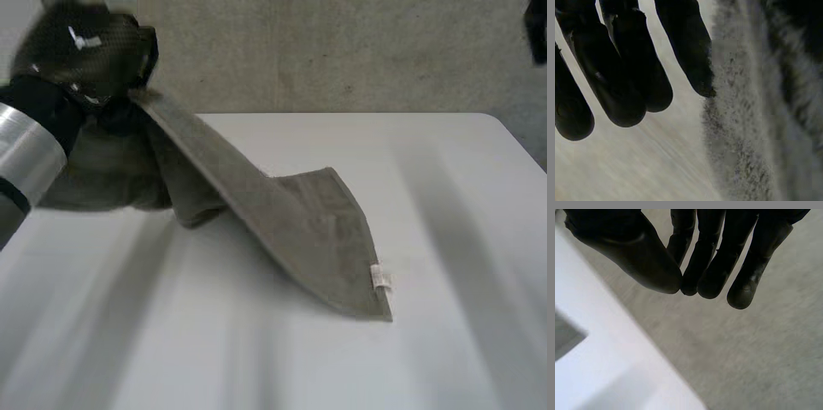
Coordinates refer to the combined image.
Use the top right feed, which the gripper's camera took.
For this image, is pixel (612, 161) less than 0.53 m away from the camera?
No
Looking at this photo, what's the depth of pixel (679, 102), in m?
About 0.755 m from the camera.
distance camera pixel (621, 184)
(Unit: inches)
Approximately 26.0 in.
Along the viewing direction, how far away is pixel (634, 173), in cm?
Looks like 67.6 cm.
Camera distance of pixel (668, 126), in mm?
The depth is 730 mm.
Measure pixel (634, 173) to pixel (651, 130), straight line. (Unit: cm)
Best guess: 10.5 cm.
